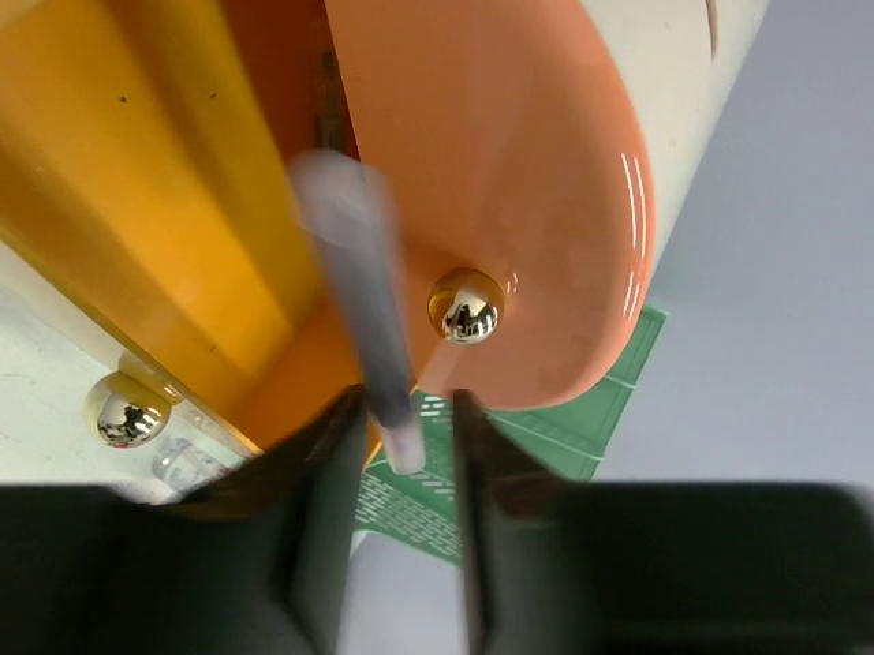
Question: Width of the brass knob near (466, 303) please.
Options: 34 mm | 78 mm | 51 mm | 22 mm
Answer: 22 mm

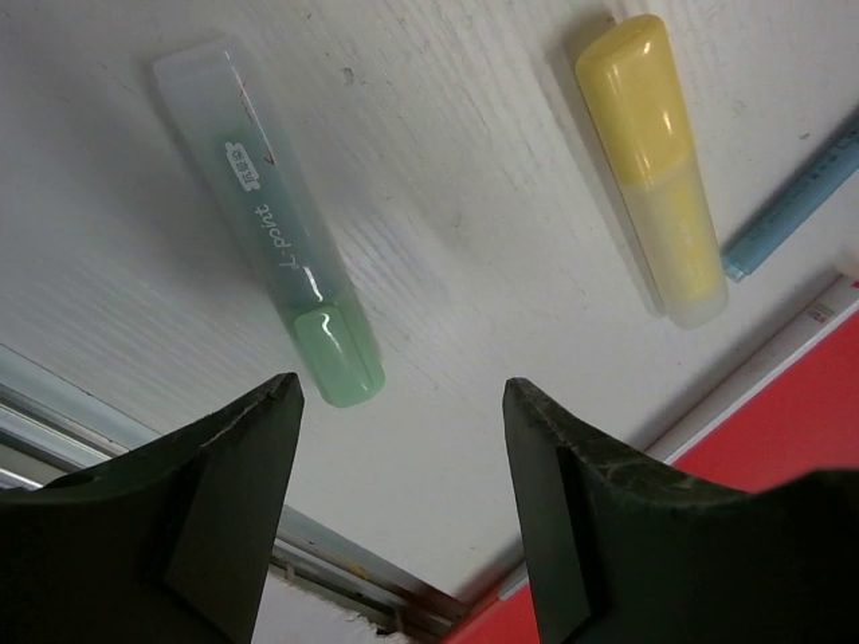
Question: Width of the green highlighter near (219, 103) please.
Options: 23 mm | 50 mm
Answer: 23 mm

